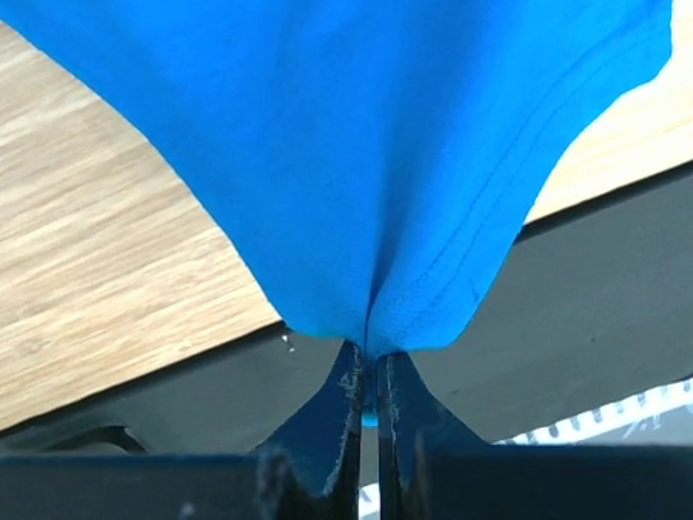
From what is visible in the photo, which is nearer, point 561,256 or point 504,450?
point 504,450

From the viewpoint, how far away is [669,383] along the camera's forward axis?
0.267 m

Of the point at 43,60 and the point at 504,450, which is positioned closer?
the point at 504,450

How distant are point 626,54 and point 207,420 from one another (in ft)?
0.698

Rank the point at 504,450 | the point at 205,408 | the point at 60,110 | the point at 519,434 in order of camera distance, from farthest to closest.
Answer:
the point at 519,434
the point at 205,408
the point at 60,110
the point at 504,450

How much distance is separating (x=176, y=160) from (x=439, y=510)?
16.9 centimetres

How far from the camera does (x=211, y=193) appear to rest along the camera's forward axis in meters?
0.188

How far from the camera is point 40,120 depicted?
190 millimetres

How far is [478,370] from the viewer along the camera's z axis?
0.255 metres

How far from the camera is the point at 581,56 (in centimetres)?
17.4

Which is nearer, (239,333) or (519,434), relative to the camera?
(239,333)

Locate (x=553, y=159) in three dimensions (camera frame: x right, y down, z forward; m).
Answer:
(0.069, -0.033, 0.197)

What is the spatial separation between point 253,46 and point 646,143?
136mm

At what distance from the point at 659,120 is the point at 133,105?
0.170m

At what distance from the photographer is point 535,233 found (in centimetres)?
22.2

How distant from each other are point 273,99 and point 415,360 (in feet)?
0.411

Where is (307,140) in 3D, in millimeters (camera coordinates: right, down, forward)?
(-11, -34, 178)

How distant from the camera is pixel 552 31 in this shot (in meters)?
0.167

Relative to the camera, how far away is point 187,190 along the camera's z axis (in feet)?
0.674

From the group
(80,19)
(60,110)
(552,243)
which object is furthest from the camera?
(552,243)

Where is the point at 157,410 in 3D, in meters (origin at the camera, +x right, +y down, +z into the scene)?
(-0.079, 0.063, 0.258)

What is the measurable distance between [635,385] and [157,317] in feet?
0.687

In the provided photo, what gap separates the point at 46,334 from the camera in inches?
9.27
